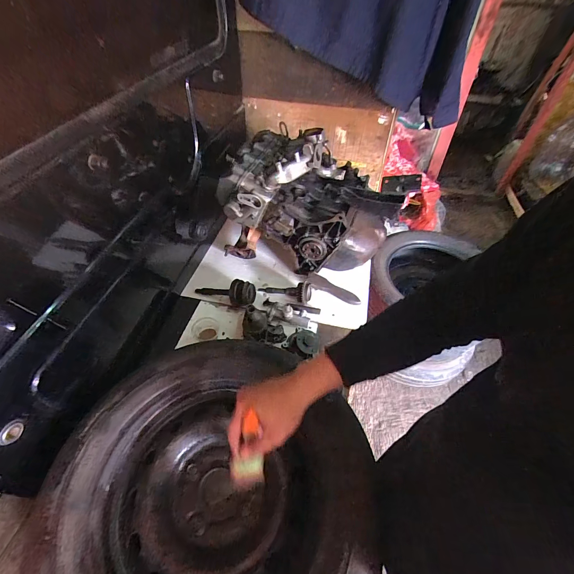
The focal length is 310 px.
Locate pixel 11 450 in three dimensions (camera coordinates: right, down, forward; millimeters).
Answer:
(-437, 260, 490)

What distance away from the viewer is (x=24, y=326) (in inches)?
18.32

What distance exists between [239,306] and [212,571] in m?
0.588

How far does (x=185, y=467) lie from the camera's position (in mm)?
548

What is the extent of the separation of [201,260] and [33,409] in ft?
2.012

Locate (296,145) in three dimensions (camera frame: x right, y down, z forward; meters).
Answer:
(0.026, -0.403, 0.879)

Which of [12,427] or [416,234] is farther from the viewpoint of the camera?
[416,234]

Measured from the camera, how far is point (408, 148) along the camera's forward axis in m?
2.062

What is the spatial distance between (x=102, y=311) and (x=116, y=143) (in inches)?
18.49

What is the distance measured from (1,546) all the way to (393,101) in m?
1.414

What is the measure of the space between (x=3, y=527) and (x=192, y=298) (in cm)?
59.7

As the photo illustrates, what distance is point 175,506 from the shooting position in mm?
512

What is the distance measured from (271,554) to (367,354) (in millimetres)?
330

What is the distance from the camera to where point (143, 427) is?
0.564 meters

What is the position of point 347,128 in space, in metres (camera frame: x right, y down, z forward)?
(0.201, -0.531, 1.030)

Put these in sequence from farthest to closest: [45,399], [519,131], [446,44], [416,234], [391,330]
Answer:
[519,131] → [416,234] → [446,44] → [45,399] → [391,330]

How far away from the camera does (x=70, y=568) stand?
41.8 cm

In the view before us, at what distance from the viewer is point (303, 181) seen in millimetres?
912

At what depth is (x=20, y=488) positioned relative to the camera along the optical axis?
52.0 cm

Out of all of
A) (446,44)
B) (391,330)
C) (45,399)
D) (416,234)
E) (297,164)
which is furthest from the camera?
(416,234)

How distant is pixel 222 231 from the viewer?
106.8cm

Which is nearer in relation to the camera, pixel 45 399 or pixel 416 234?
pixel 45 399

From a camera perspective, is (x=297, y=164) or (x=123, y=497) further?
(x=297, y=164)
